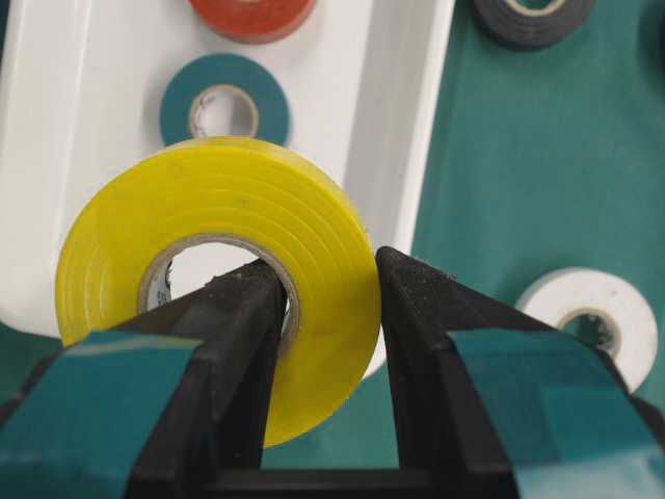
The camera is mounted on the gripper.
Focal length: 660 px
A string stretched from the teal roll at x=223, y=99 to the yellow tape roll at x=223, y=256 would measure 9 centimetres.
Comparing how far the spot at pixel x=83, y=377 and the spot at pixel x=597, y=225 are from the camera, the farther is the spot at pixel x=597, y=225.
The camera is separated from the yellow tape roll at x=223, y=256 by 39 centimetres.
